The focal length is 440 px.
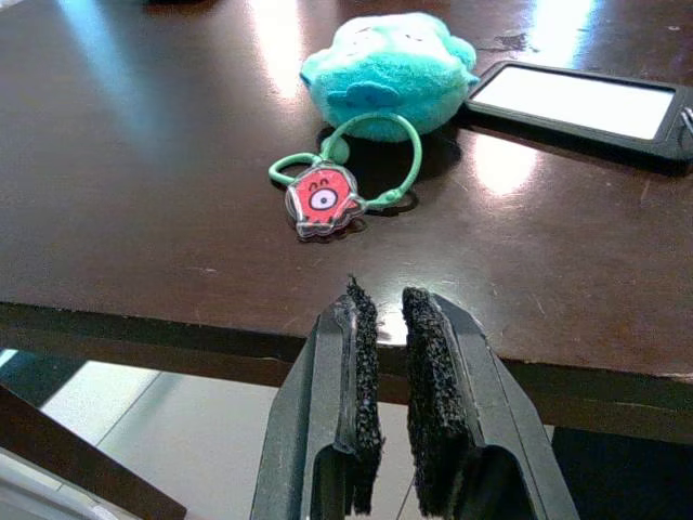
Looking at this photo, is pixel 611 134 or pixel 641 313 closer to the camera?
pixel 641 313

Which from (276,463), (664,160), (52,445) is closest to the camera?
(276,463)

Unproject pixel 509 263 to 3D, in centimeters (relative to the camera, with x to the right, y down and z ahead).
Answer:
(6.0, 0.3, 16.3)

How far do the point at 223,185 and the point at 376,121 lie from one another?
79 millimetres

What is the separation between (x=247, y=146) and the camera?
234 mm

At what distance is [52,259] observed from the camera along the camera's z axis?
7.46 inches

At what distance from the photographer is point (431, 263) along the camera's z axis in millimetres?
166

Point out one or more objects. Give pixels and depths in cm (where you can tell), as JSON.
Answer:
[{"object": "white-screened phone", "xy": [585, 99]}, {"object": "teal plush keychain", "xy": [386, 74], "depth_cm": 19.4}]

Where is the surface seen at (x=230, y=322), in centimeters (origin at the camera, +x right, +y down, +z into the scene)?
(-4.2, 2.3, 15.6)

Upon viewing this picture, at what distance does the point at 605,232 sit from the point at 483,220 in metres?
0.04

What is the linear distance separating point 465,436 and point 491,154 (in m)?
0.17

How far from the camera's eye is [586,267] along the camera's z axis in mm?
159

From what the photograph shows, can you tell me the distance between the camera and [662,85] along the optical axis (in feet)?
0.73

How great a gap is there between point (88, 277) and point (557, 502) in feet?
0.60

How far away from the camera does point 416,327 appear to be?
9.3 centimetres

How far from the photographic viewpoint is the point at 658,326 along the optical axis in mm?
141

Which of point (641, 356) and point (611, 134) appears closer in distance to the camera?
point (641, 356)

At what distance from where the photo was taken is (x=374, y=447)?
0.223 feet
